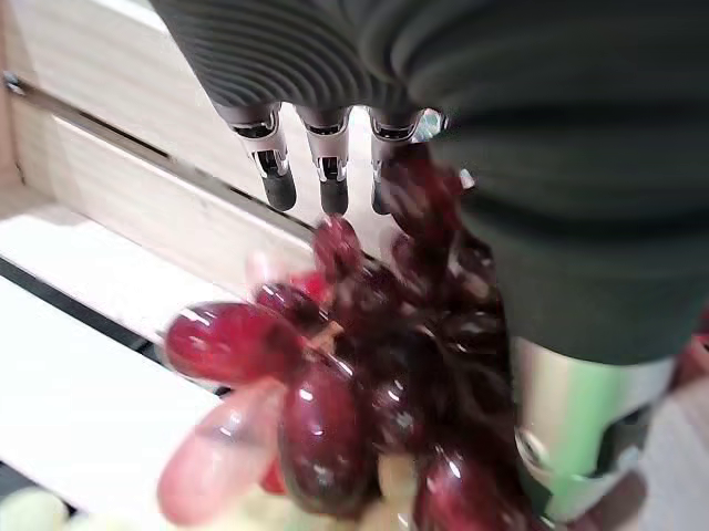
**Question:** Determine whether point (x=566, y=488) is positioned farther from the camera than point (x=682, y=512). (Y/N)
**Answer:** N

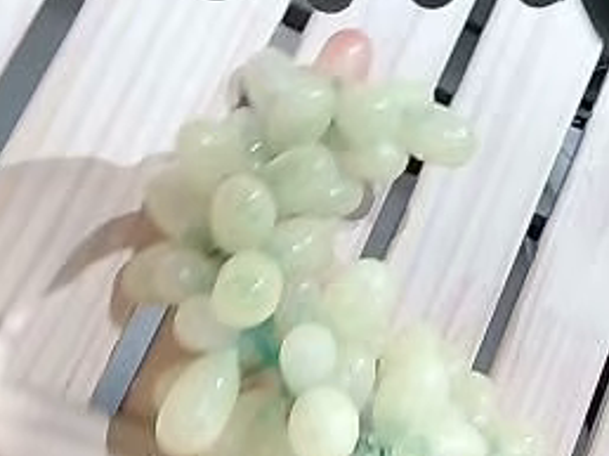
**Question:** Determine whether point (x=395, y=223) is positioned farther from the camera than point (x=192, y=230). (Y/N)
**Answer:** Y

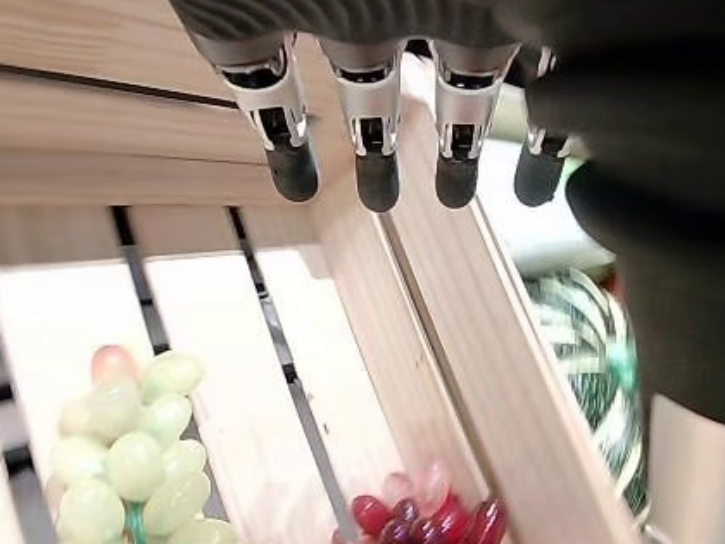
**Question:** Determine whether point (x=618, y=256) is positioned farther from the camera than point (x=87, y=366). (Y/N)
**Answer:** N

